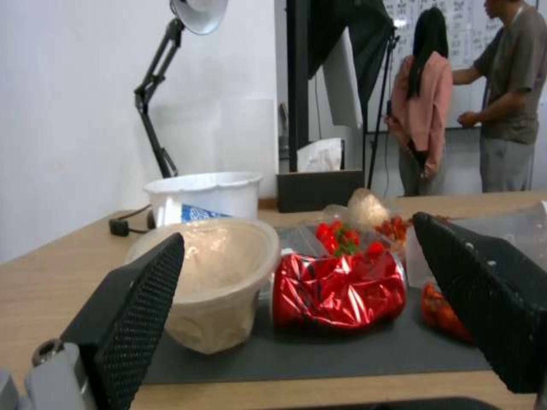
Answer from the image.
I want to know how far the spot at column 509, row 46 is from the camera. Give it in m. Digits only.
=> 1.646
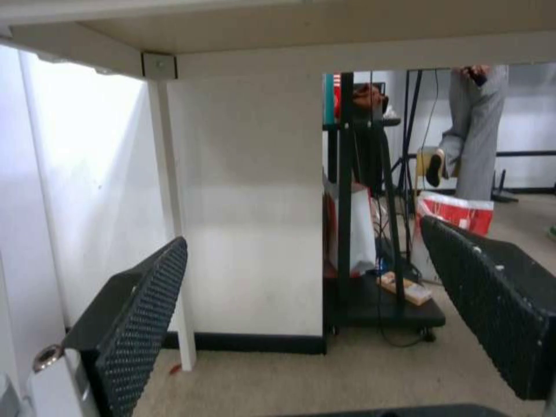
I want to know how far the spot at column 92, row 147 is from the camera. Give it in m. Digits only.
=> 0.863
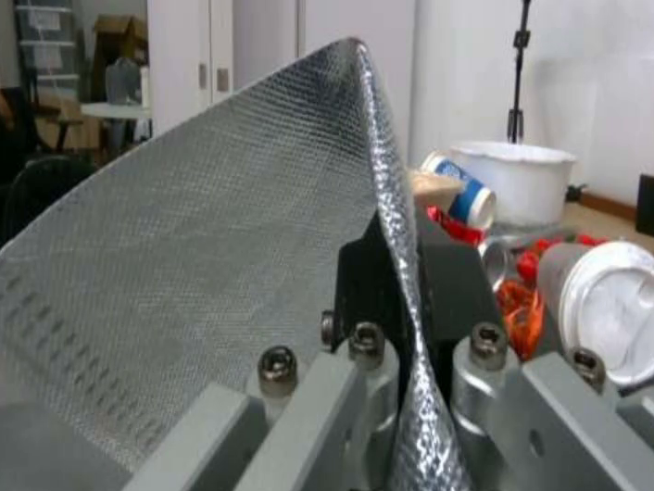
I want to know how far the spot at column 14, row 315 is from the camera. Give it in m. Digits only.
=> 0.162
